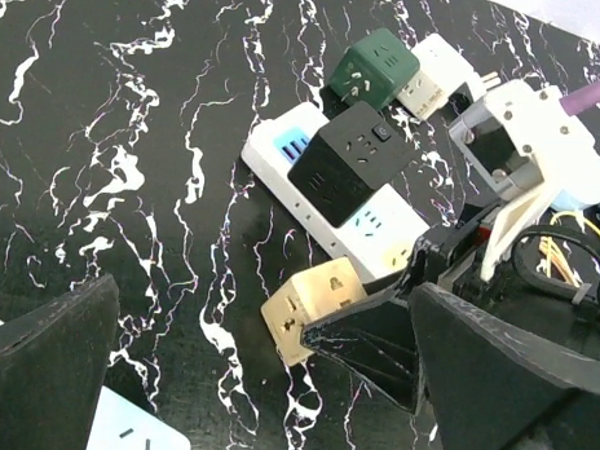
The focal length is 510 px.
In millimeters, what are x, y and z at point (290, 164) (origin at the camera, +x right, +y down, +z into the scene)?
(-8, -47, 398)

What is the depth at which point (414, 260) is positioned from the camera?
21.9 centimetres

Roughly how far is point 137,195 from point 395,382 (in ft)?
0.74

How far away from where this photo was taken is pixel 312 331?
284 millimetres

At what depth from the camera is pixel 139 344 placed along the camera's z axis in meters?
0.32

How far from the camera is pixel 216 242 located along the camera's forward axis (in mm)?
377

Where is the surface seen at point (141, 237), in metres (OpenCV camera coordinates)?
(-0.113, 0.009, 0.354)

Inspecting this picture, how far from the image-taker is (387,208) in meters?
0.42

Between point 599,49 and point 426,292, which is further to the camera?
point 599,49

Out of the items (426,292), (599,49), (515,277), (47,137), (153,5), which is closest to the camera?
(426,292)

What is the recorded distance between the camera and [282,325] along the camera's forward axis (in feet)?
1.11

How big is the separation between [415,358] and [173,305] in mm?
177

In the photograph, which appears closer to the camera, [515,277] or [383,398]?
[515,277]

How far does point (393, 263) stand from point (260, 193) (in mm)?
120

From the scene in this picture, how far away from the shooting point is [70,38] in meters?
0.41

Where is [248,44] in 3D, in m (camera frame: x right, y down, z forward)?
(-0.050, -0.175, 0.487)

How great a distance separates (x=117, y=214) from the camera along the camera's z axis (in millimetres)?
355

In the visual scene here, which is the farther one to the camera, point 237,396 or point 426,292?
point 237,396

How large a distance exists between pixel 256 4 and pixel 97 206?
290 millimetres

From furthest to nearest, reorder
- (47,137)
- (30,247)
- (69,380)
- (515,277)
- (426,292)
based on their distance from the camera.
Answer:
(47,137), (30,247), (515,277), (426,292), (69,380)

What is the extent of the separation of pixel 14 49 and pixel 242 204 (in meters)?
0.22

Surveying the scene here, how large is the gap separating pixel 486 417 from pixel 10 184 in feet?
1.10

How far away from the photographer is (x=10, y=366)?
83mm
